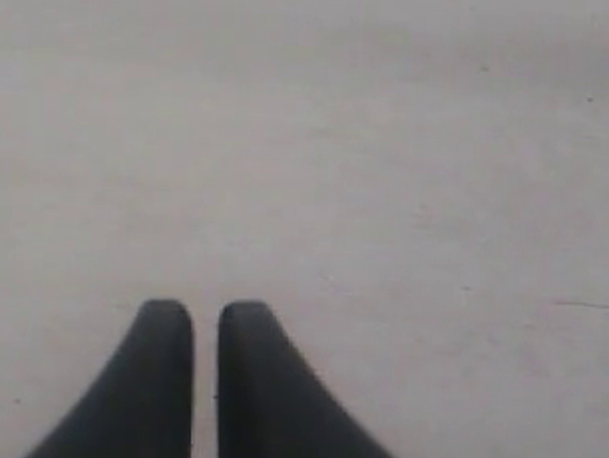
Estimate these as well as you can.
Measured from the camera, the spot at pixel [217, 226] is 375 mm away.
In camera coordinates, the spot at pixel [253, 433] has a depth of 85 mm.
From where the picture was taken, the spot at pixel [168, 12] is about 488 mm away.
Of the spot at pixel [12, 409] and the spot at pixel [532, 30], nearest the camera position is the spot at pixel [12, 409].
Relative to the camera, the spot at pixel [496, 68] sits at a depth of 471 mm.
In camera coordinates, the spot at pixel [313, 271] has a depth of 361 mm.
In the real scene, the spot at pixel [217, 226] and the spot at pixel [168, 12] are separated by 161 mm, point to point.
